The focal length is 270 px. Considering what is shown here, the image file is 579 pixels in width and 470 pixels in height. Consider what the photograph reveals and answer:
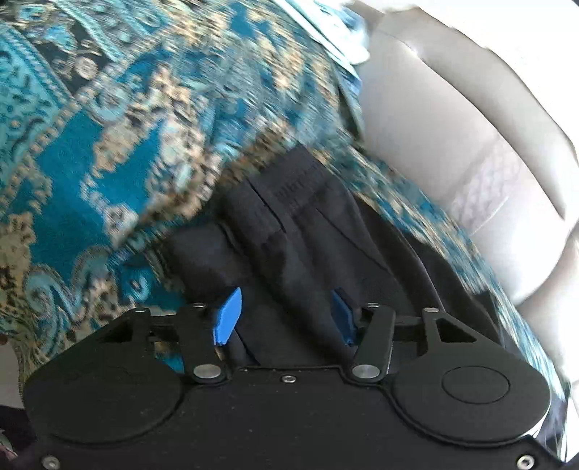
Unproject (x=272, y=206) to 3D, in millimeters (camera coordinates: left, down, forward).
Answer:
(12, -16, 201)

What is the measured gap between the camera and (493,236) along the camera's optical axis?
0.436 meters

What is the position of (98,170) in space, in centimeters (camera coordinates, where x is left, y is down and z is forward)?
(10.0, -3.1, 11.3)

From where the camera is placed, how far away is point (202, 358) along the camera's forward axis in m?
0.064

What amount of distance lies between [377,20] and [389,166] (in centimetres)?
37.3

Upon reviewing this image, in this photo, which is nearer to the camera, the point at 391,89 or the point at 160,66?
the point at 160,66

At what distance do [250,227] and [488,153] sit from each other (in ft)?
1.583

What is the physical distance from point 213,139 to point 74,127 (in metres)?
0.106

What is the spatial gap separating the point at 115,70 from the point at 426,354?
0.191m

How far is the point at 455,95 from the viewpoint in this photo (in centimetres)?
40.6

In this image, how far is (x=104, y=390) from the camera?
44 millimetres

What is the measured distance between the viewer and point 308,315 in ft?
0.561

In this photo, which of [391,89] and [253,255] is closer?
[253,255]

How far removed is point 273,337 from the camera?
0.153 m

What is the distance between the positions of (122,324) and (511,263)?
66.0 cm

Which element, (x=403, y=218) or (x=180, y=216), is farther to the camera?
(x=403, y=218)

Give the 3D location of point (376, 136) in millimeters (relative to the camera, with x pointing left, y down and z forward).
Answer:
(-165, -174, 466)

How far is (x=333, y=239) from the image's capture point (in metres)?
0.212

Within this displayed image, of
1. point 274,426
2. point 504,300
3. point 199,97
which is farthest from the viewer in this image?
point 504,300

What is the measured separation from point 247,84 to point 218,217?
122mm

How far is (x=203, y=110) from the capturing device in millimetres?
172

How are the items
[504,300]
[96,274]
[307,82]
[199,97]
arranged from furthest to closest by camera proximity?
[504,300] → [307,82] → [199,97] → [96,274]

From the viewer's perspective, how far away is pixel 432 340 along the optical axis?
69mm
